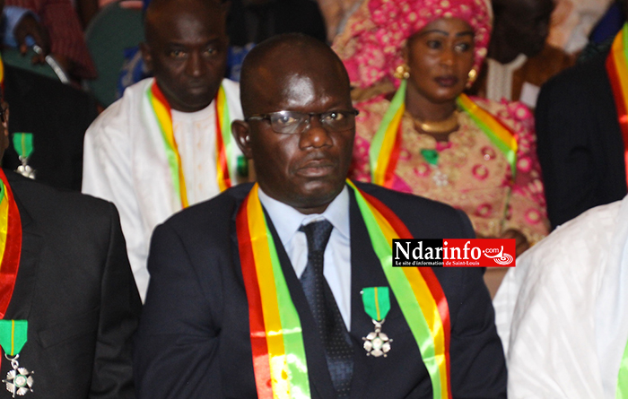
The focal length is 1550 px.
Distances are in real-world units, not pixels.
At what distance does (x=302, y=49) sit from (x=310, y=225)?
51cm

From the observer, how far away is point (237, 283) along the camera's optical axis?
4207mm

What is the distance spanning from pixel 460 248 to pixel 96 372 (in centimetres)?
111

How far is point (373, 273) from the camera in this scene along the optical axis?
4375 mm

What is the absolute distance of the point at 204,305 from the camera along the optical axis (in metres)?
4.11

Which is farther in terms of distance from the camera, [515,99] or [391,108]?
[515,99]

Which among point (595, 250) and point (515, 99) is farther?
point (515, 99)

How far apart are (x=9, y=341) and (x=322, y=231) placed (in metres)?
1.05

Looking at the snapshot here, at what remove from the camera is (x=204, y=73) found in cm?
625

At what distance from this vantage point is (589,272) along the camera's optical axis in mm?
4172

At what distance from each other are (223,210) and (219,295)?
503 mm

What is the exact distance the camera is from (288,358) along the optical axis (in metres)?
4.04

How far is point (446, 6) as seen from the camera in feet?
22.1

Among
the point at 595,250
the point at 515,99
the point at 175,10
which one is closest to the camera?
the point at 595,250

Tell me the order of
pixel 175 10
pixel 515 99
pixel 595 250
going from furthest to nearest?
pixel 515 99
pixel 175 10
pixel 595 250

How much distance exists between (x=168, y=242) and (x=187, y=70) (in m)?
1.99

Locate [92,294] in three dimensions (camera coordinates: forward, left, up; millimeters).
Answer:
(4047, 579, -249)

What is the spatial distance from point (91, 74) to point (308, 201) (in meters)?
3.52

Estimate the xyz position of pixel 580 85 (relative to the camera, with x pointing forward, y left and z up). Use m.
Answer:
(6.37, -1.10, 0.47)

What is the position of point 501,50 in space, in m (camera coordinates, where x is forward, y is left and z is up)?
(8.80, -1.06, 0.85)

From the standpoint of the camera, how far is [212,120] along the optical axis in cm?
654

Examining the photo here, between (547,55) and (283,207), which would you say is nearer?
(283,207)

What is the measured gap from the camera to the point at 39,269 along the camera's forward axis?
3969 mm
